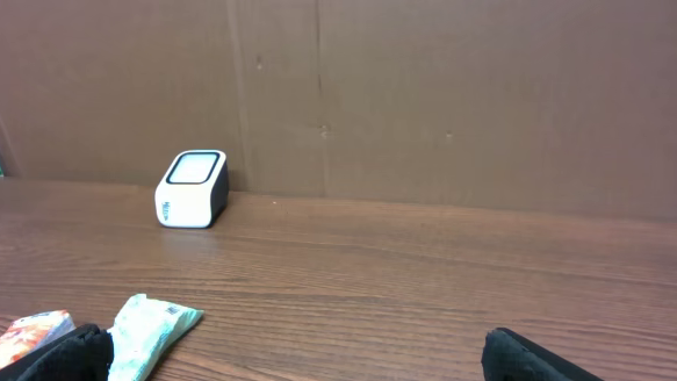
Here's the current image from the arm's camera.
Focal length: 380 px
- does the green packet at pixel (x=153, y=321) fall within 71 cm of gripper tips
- yes
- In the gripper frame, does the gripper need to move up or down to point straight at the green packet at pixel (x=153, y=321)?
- down
